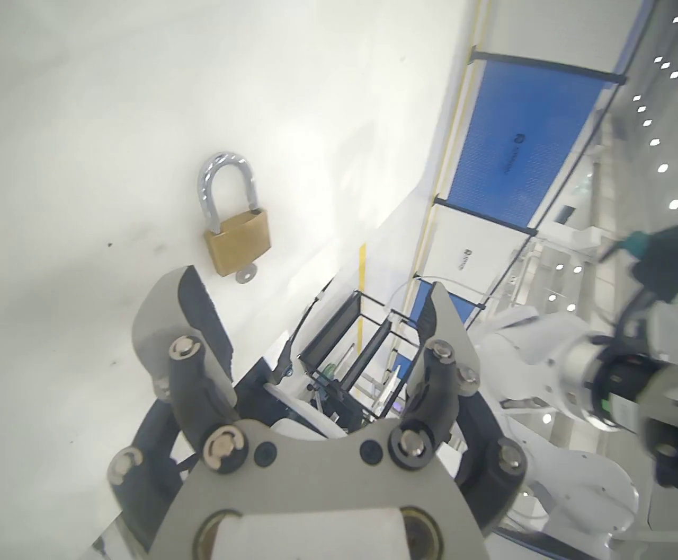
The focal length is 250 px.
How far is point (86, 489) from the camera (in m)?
0.168
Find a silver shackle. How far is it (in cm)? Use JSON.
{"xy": [220, 160], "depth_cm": 14.3}
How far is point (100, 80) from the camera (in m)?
0.087
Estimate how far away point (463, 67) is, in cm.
211.1
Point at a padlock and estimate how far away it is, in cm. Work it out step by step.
Pixel: (239, 239)
Edge pixels: (206, 221), (266, 213)
Apparent size = √((266 − 206)² + (221 − 213)²) = 61 px
Real size ≈ 4.2 cm
Depth = focal length × real size ÷ apparent size = 250 × 4.2 ÷ 61 = 17.2 cm
